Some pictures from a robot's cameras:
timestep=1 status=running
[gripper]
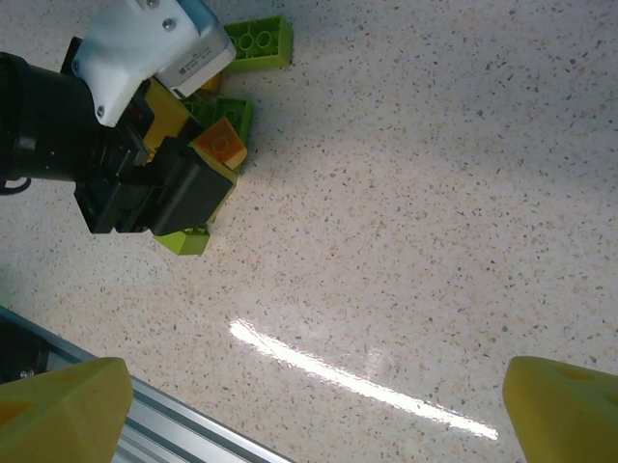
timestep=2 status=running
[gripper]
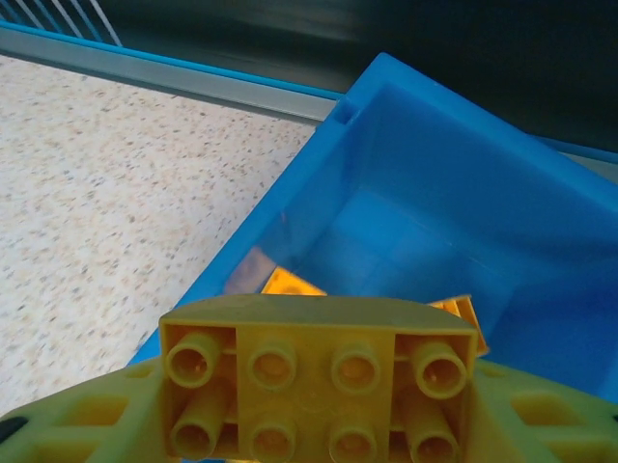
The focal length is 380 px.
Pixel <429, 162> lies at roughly 194 millimetres from the camera.
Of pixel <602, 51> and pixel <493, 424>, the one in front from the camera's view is pixel <493, 424>.
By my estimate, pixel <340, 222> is 260 millimetres from the camera.
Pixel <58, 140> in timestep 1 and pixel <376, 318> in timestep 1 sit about 223 millimetres from each other.
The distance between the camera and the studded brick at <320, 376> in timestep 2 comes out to 74 millimetres.
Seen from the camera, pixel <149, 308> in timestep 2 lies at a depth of 249 millimetres.
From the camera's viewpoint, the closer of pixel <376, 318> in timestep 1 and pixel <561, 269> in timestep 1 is pixel <561, 269> in timestep 1.
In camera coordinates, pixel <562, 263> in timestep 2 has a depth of 188 millimetres.
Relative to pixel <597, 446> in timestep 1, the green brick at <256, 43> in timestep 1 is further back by 233 millimetres.
